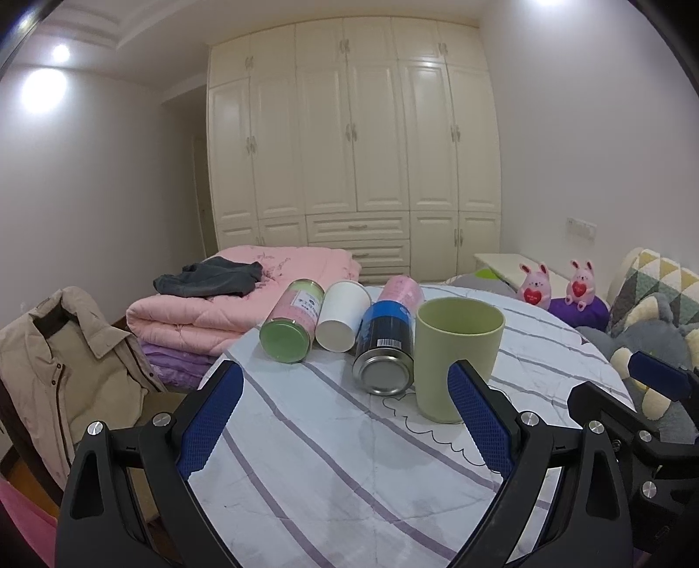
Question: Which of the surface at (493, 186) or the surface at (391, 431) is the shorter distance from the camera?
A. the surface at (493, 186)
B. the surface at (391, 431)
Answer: B.

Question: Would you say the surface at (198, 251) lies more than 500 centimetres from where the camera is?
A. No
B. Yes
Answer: A.

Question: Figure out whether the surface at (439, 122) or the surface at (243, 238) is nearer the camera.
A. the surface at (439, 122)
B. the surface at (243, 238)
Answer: A.

